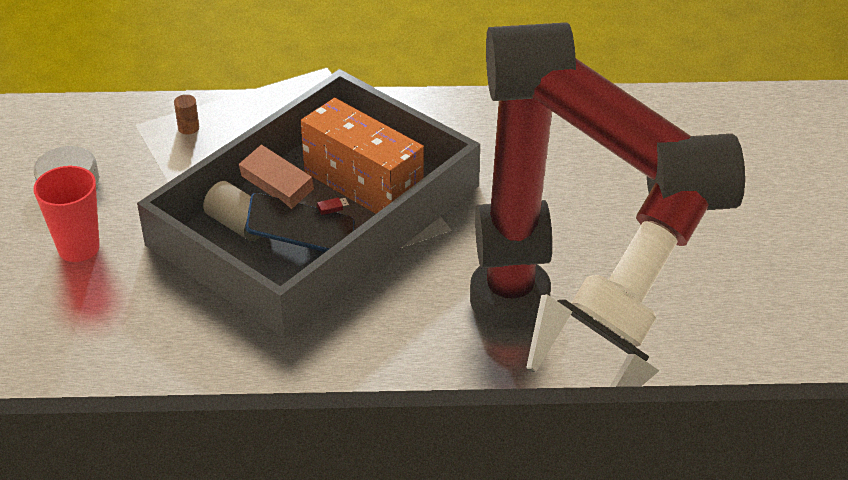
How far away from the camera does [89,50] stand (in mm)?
3366

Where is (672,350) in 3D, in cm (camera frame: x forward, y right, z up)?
(177.8, 30.4, -13.5)

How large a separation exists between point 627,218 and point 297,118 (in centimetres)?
47.9

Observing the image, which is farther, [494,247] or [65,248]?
[65,248]

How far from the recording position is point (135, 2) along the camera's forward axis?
351.1cm

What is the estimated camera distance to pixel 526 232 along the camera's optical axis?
1.717 m

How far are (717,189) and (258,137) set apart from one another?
743mm

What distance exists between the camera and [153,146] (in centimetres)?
207.3

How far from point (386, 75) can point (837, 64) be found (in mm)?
1027

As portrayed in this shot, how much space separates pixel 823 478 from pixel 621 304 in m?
0.272

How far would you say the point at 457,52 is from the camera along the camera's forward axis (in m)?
3.352

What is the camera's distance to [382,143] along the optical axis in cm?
192.5

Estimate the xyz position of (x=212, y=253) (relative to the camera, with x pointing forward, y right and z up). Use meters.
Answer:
(1.804, -0.262, -0.017)

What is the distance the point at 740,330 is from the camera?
1802mm

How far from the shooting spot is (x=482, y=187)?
6.573 feet

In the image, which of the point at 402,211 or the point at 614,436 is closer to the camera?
the point at 614,436

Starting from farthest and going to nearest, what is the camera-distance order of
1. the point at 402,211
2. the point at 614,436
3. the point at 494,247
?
the point at 402,211 > the point at 494,247 > the point at 614,436
